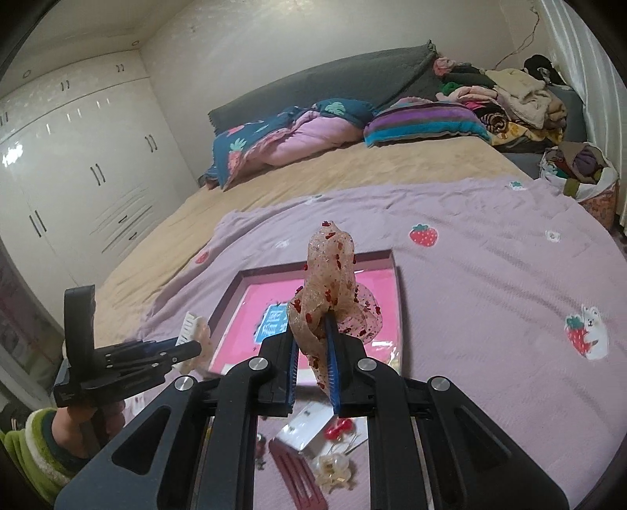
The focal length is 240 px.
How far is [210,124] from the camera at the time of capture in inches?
86.70

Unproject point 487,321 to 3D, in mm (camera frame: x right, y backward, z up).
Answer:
(231, -247, -83)

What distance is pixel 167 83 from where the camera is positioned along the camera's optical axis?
1899 millimetres

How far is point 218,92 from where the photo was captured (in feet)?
6.39

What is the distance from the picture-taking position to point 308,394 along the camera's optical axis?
26.0cm

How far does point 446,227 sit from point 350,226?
0.21 metres

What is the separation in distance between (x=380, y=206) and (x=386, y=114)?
769 mm

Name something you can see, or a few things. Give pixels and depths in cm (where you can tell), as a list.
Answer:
- dark red snap clip (297, 474)
- red bow (337, 427): 20.8 cm
- lilac strawberry-print blanket (490, 282): 28.7 cm

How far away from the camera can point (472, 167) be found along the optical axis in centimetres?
60.1

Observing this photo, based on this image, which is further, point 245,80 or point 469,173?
point 245,80

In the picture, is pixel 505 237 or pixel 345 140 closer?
pixel 505 237

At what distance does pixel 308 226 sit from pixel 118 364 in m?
0.51

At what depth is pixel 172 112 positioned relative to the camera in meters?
2.15

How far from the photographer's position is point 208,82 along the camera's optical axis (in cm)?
187.8

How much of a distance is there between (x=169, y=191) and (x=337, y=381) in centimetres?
292.7

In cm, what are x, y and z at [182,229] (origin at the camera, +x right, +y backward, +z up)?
(-63.3, -106.1, 14.0)

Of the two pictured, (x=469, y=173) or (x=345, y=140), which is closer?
(x=469, y=173)

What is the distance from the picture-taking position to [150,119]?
2.01 m
